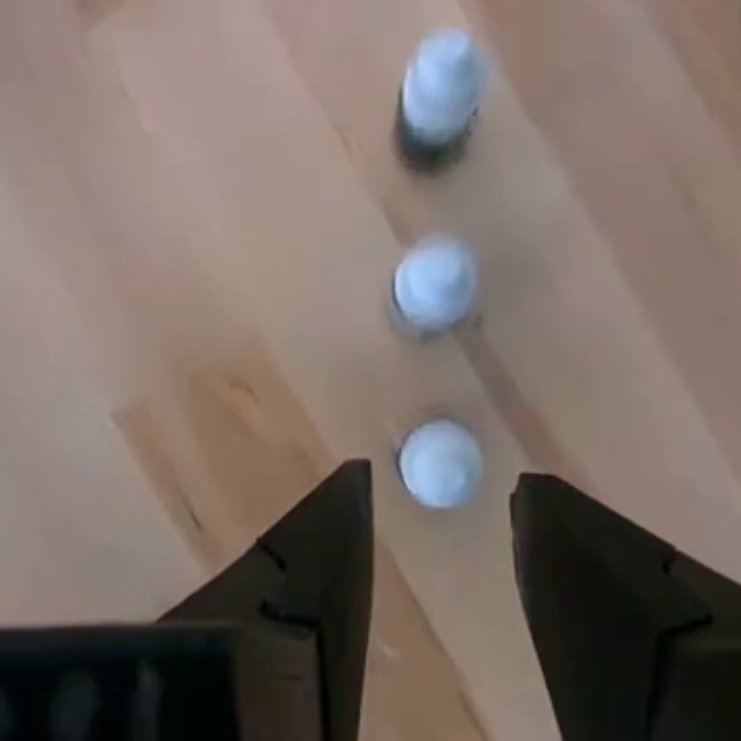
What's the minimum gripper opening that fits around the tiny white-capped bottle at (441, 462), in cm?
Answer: 1.8 cm
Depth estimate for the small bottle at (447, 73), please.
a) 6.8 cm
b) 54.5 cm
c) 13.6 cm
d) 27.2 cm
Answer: c) 13.6 cm
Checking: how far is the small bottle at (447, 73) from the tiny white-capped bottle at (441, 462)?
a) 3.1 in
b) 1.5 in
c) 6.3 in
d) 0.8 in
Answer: a) 3.1 in
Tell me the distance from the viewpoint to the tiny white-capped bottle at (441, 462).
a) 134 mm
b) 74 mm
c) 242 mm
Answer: a) 134 mm
